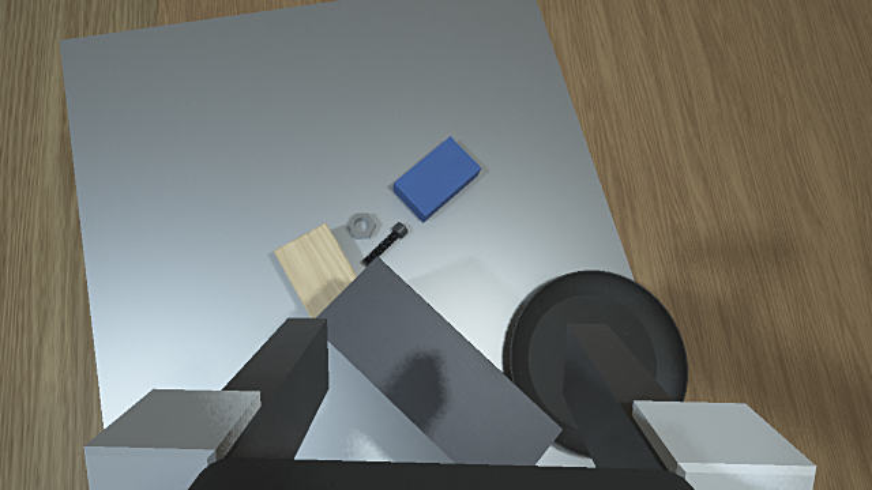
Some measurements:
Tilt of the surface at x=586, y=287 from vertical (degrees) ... 67 deg
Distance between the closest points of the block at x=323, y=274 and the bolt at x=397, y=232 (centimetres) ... 1.0 cm
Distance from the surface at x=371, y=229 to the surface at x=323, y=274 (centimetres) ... 5.5 cm
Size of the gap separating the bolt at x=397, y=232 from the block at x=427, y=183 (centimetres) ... 1.6 cm
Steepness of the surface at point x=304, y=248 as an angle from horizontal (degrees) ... 0 deg
